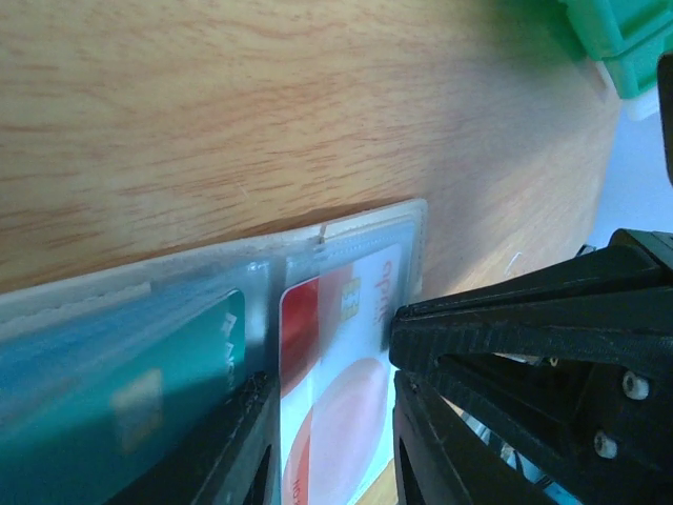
what is distance of pixel (155, 409) to the camera Answer: 76 millimetres
camera to pixel (307, 442) distance pls Answer: 114 millimetres
is the camera less than 240 millimetres away from pixel (419, 161)
Answer yes or no. Answer: yes
From where this photo was taken, how far away is pixel (554, 159)? Answer: 287 millimetres
Tell which is farther away: pixel (589, 157) or pixel (565, 273). Answer: pixel (589, 157)
How far from the camera would you say pixel (493, 158) is? Answer: 191 millimetres
Estimate, in the real 3D scene, the distance from pixel (493, 158) to pixel (155, 409). Answer: 174 millimetres
